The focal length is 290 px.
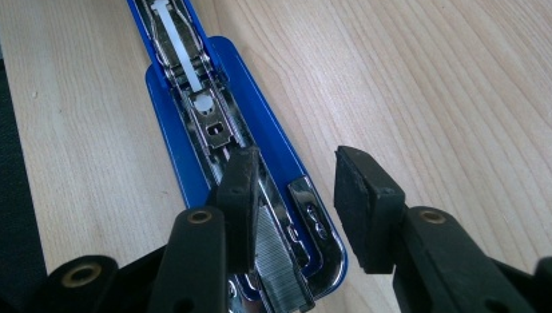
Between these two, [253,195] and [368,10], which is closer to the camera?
[253,195]

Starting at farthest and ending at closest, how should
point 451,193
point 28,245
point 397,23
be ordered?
point 28,245, point 397,23, point 451,193

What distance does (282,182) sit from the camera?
4.94 inches

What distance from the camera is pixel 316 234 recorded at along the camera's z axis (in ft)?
0.386

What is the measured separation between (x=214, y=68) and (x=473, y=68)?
0.436ft

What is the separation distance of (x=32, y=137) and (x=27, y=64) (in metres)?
0.043

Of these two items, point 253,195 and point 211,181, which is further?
point 211,181

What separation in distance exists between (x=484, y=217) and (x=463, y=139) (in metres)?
0.038

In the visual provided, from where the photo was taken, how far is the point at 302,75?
0.500 ft

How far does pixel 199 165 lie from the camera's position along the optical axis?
0.392ft

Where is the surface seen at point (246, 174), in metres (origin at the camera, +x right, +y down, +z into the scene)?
(-0.008, 0.005, 0.080)

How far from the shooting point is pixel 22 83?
0.156 meters

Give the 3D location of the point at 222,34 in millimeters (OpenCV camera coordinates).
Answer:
(-29, -67, 159)

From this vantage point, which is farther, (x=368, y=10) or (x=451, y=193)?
(x=368, y=10)

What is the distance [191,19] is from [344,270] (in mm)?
123

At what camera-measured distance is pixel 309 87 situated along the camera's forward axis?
5.94 inches

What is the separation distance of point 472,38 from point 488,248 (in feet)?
0.355

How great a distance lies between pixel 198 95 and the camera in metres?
0.116

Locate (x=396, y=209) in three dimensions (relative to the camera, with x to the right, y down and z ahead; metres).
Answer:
(0.029, 0.013, 0.070)

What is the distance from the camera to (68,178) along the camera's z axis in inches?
5.64

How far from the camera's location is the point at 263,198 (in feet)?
0.370

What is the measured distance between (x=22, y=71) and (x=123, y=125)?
69 mm

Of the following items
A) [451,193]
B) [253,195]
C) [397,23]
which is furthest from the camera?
[397,23]
